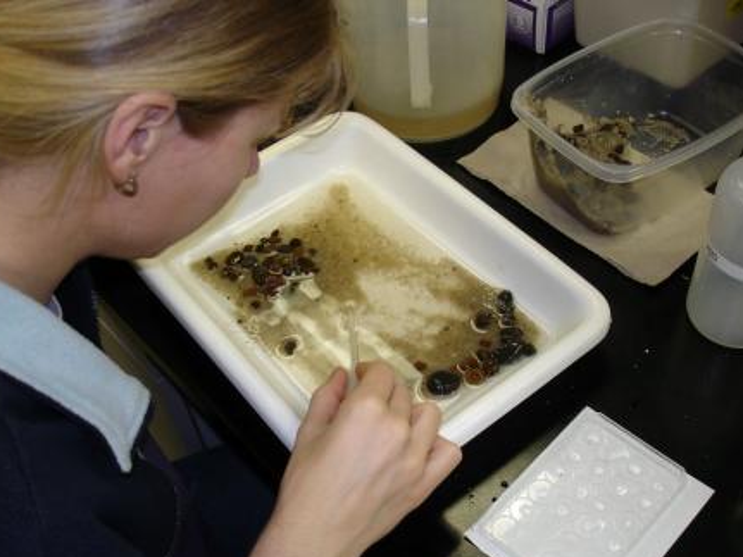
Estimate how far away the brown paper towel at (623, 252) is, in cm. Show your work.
Edges: (459, 158), (700, 246)
Physical span ≈ 26.8 cm
Span in the image = sqrt((700 - 459)^2 + (246 - 158)^2) = 257 px
Focal length ≈ 840 px
Depth = focal length * physical span / span in the image = 840 * 26.8 / 257 = 87.6 cm
